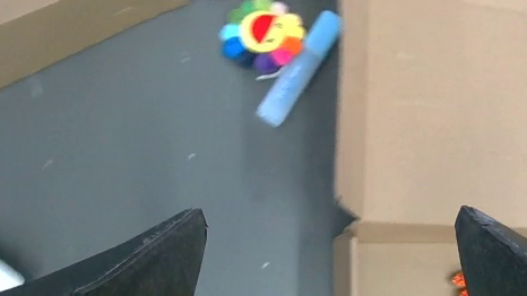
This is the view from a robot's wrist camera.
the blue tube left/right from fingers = Left by 4cm
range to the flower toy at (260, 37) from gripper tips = 26cm
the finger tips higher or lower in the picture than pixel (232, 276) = Higher
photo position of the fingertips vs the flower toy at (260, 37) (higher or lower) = Lower
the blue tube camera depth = 37cm
